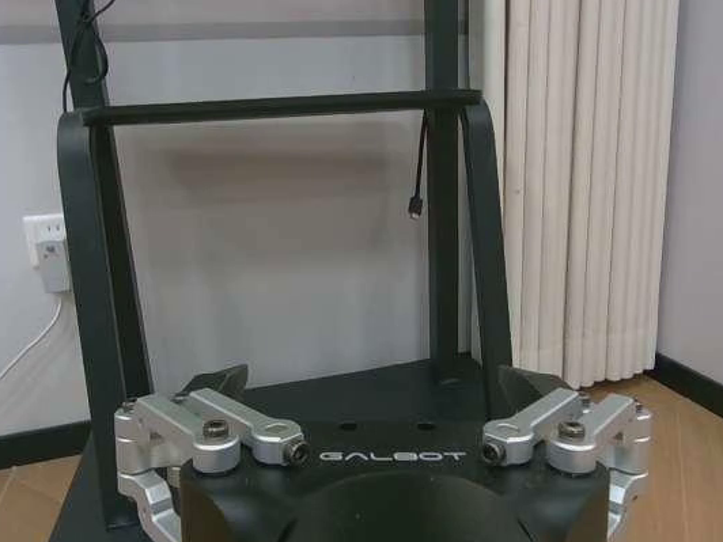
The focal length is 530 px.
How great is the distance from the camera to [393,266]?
1047 mm

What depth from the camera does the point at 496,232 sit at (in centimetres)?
75.3

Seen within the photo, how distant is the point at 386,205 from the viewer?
3.310 ft

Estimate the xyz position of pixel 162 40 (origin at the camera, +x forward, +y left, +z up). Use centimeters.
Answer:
(82.0, 31.6, 36.7)

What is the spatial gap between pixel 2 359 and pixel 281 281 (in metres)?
0.488

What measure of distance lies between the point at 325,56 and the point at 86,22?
378 mm

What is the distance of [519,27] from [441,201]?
0.305 metres

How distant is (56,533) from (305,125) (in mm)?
697

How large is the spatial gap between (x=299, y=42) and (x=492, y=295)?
1.723 ft

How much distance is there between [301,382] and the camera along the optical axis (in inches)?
39.58

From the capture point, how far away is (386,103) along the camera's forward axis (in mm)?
648

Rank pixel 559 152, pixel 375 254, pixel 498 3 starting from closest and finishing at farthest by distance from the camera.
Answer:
pixel 498 3
pixel 559 152
pixel 375 254

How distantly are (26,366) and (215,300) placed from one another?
1.092ft

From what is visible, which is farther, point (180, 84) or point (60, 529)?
point (180, 84)

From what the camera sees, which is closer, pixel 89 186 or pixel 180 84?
pixel 89 186

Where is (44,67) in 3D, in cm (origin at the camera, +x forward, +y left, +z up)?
(78.1, 48.3, 31.0)

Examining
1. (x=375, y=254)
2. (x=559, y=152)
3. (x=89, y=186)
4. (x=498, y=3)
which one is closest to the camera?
(x=89, y=186)

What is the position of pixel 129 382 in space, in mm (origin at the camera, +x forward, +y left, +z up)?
(825, 363, -175)

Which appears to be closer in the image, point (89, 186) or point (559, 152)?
point (89, 186)

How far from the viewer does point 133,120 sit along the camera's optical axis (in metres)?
0.584

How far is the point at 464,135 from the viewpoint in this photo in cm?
74.1

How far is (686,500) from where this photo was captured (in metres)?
0.800

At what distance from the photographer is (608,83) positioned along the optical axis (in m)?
0.906
